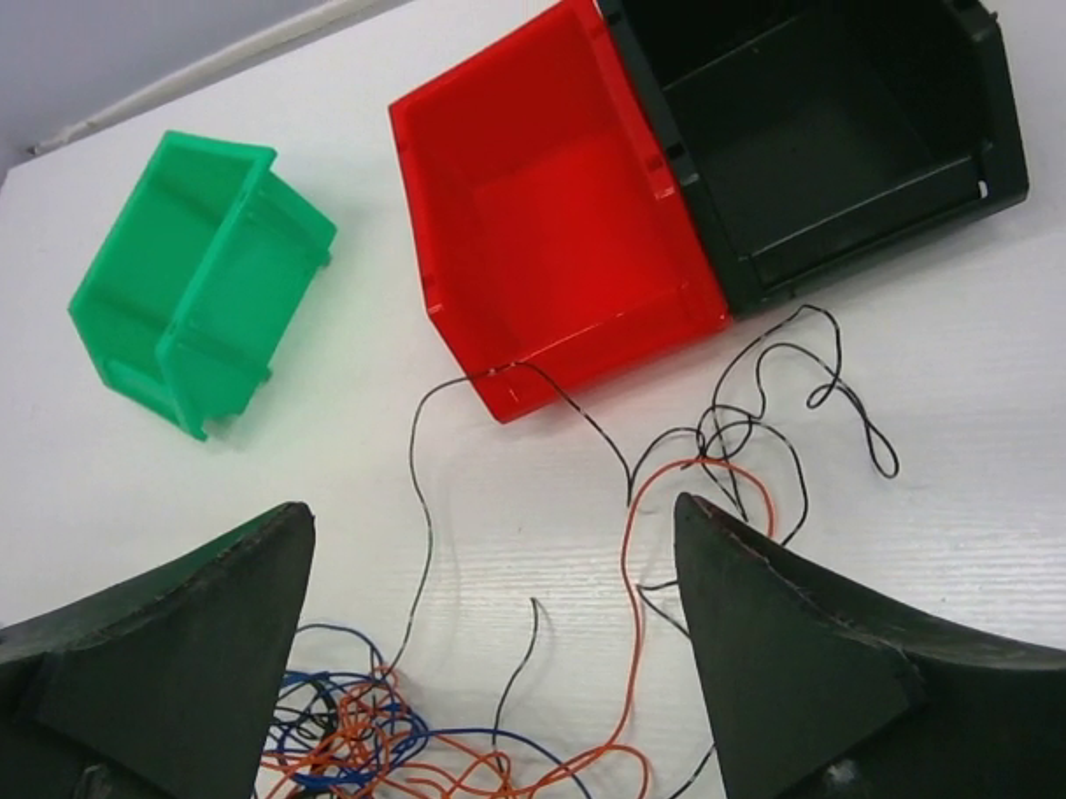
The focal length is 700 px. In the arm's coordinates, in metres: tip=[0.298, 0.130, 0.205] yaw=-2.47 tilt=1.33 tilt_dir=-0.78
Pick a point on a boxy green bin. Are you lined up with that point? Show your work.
Boxy green bin: at (197, 281)
Spot straight below the gripper: (694, 625)
Gap right in the picture ≈ -0.243 m
Gap up in the picture ≈ 0.202 m
Picture right, in the arm's axes = (cos(yaw), sin(yaw)) = (cos(-2.47), sin(-2.47)) = (-0.783, -0.622)
Picture up, in the arm's axes = (-sin(yaw), cos(yaw)) = (0.622, -0.783)
Move = gap right × picture right + gap up × picture up = -0.243 × (-0.783, -0.622) + 0.202 × (0.622, -0.783) = (0.316, -0.007) m
New position = tip + move = (0.298, 0.130) + (0.316, -0.007) = (0.614, 0.123) m
Length of the move = √(0.316² + (-0.007)²) = 0.316 m
Lined up (within 0.02 m)? 0.316 ≥ 0.02, so no
